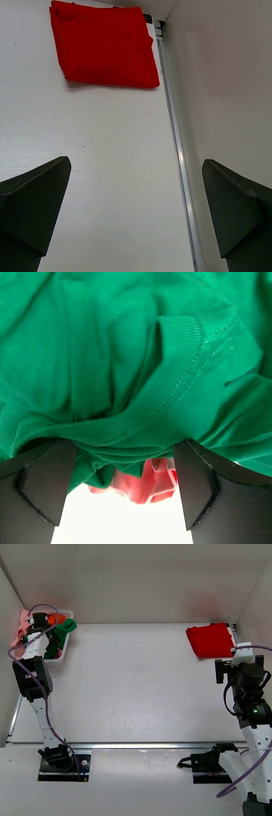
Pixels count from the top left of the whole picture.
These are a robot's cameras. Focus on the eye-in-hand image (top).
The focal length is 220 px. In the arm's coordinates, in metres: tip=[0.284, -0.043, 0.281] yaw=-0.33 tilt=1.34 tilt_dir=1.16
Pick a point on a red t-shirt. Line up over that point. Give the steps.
Red t-shirt: at (105, 46)
Spot straight below the gripper: (89, 211)
Error right in the picture ≈ -0.009 m (measured in the arm's xy plane; from this camera angle, the point appears right of the landing spot)
Error up in the picture ≈ 0.339 m
Picture right, in the arm's axes = (cos(yaw), sin(yaw)) = (cos(-0.33), sin(-0.33)) = (0.946, -0.324)
Picture up, in the arm's axes = (-sin(yaw), cos(yaw)) = (0.324, 0.946)
Move = error right × picture right + error up × picture up = -0.009 × (0.946, -0.324) + 0.339 × (0.324, 0.946) = (0.101, 0.324) m
Target = tip + move = (0.284, -0.043) + (0.101, 0.324) = (0.385, 0.281) m
Length of the move = √(0.101² + 0.324²) = 0.339 m
Lined up to begin with (within 0.02 m)? 0.339 ≥ 0.02, so no
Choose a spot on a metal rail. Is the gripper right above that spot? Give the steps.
Metal rail: at (180, 157)
Spot straight below the gripper: (89, 211)
Error right in the picture ≈ 0.187 m
Error up in the picture ≈ 0.126 m
Picture right, in the arm's axes = (cos(yaw), sin(yaw)) = (cos(-0.33), sin(-0.33)) = (0.946, -0.324)
Picture up, in the arm's axes = (-sin(yaw), cos(yaw)) = (0.324, 0.946)
Move = error right × picture right + error up × picture up = 0.187 × (0.946, -0.324) + 0.126 × (0.324, 0.946) = (0.218, 0.059) m
Target = tip + move = (0.284, -0.043) + (0.218, 0.059) = (0.502, 0.016) m
Length of the move = √(0.218² + 0.059²) = 0.226 m
Lined up (within 0.02 m)? 0.226 ≥ 0.02, so no
